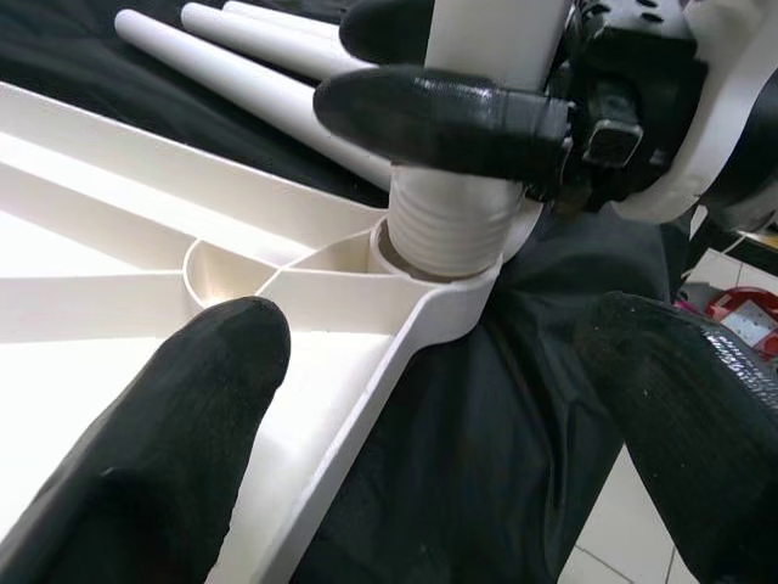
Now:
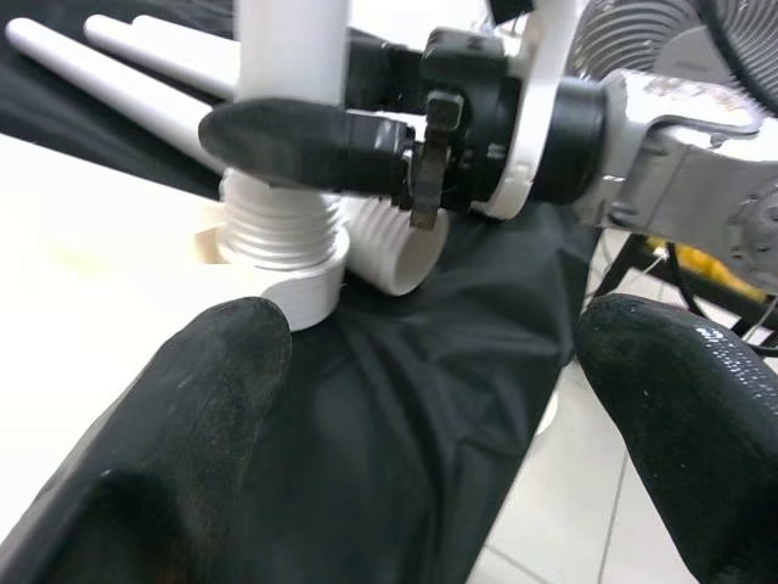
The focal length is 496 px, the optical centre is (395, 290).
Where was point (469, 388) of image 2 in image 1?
[578, 354]
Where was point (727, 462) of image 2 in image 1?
on the gripper
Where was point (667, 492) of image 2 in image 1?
on the gripper
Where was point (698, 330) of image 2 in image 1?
on the gripper
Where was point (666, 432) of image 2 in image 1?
on the gripper
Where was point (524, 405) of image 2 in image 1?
hidden
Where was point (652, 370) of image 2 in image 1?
on the gripper
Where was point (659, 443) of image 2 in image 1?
on the gripper
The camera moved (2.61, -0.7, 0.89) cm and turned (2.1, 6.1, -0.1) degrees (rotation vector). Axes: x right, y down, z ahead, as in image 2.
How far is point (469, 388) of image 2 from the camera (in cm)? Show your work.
Match in image 1: (578, 354)
Lens distortion: small
Corrected for the turn = (578, 354) rotated by (-2.1, -6.1, 0.1) degrees = (521, 370)
Parallax in x = 521 - 469 = 52 px
Pixels from centre = 521 - 395 = 126 px
Depth = (focal length * move right - pixels from centre * move ahead) / parallax = (496 * 2.61 - 126 * 0.89) / 52 = (1294.56 - 112.14) / 52 = 1182.42 / 52 = 22.7 cm
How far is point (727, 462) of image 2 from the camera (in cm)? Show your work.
Match in image 1: it moves with the camera, so can't triangulate
Estimated depth: about 6.2 cm
